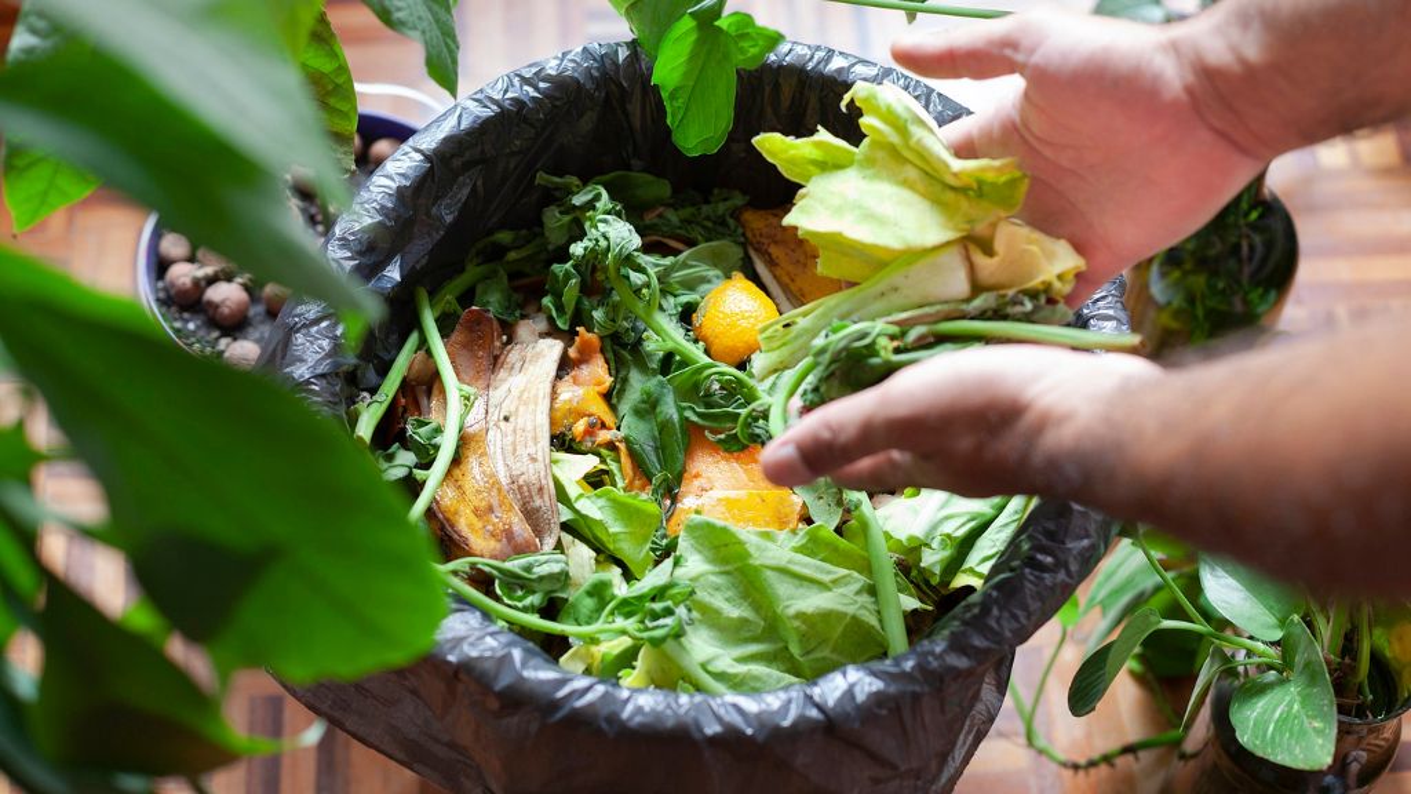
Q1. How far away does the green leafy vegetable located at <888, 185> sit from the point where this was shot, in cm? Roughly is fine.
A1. Roughly 90 centimetres.

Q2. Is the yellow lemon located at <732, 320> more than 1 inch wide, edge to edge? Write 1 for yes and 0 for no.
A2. 1

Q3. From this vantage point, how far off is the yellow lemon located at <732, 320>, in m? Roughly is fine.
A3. Somewhere near 1.05 metres.

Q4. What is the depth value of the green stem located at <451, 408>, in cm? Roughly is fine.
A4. Approximately 99 centimetres.

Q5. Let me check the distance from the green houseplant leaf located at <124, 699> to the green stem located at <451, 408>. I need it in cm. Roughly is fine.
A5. Around 39 centimetres, point to point.

